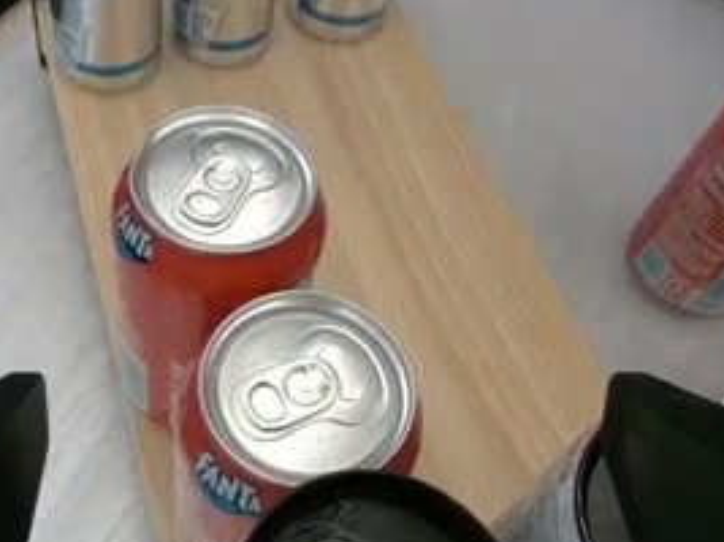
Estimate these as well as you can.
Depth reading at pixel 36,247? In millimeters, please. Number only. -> 412
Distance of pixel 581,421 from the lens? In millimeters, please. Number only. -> 373
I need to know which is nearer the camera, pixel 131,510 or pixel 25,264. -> pixel 131,510
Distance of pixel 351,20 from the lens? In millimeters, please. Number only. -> 459
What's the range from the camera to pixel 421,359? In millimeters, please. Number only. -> 373
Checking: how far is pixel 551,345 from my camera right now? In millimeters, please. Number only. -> 391
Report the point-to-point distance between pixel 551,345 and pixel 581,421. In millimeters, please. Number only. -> 35
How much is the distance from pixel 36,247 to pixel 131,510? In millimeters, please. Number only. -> 140
